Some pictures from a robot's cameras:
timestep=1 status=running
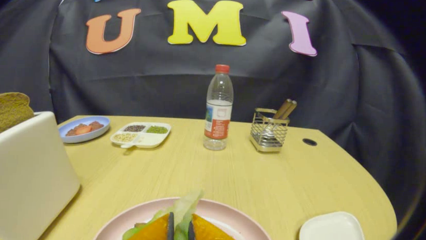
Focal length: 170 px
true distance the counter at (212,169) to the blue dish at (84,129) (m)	0.429
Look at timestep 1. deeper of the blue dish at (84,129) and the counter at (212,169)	blue dish
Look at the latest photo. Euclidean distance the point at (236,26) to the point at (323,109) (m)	0.637
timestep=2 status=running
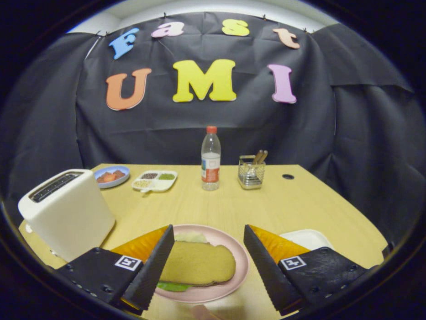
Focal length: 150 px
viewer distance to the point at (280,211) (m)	0.360
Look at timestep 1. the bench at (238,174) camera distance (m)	0.314
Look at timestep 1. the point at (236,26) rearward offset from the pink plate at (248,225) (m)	0.490
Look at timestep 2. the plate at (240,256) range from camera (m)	0.202
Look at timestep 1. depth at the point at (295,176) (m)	0.314
